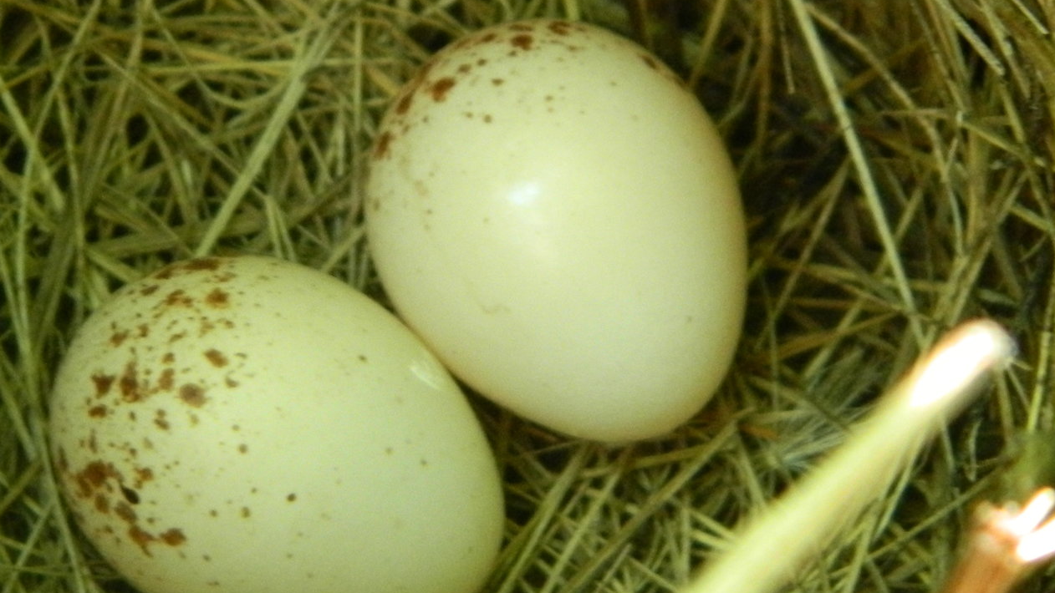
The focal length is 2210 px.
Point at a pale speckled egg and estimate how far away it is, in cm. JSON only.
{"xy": [272, 454], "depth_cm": 8.0}
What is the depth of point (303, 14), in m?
0.094
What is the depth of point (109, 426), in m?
0.082
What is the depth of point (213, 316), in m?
0.082
